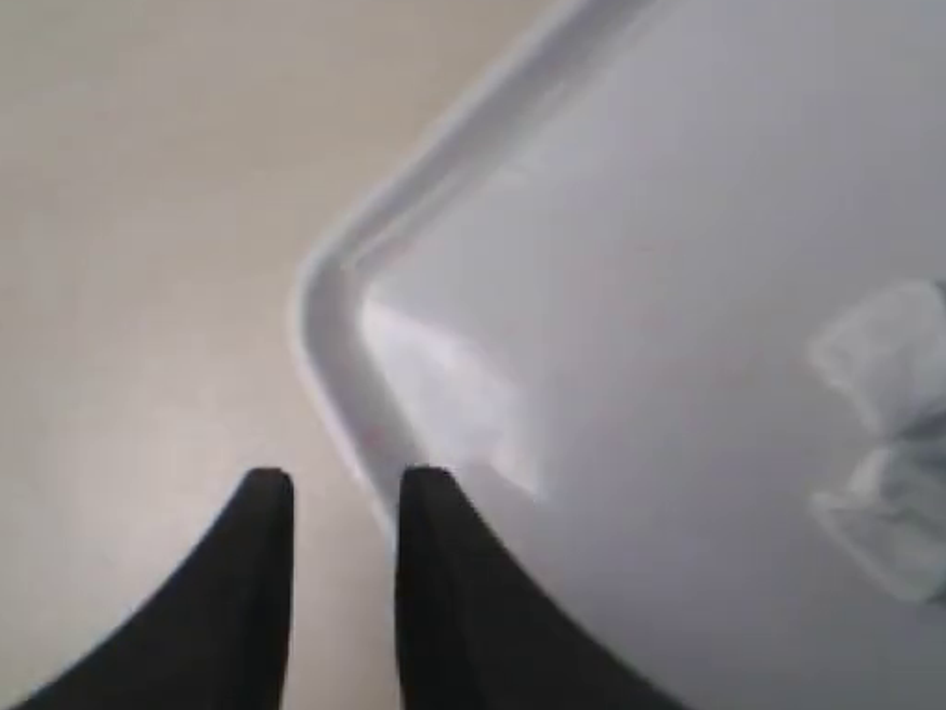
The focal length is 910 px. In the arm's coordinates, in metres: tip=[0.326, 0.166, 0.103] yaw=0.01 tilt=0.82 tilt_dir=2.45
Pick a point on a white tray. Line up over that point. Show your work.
White tray: at (318, 283)
Where the gripper would land: (669, 487)
Gap right in the image: about -0.104 m
Gap up in the image: about 0.055 m
Image right, in the arm's axes = (cos(yaw), sin(yaw)) = (cos(0.01), sin(0.01)) = (1.000, 0.010)
Image up, in the arm's axes = (-sin(yaw), cos(yaw)) = (-0.010, 1.000)
Move = gap right * image right + gap up * image up = -0.104 * (1.000, 0.010) + 0.055 * (-0.010, 1.000) = (-0.105, 0.054) m
Target = tip + move = (0.326, 0.166) + (-0.105, 0.054) = (0.221, 0.220) m
Distance to move = sqrt((-0.105)^2 + 0.054^2) = 0.118 m
Already lined up (within 0.02 m)? 0.118 >= 0.02, so no
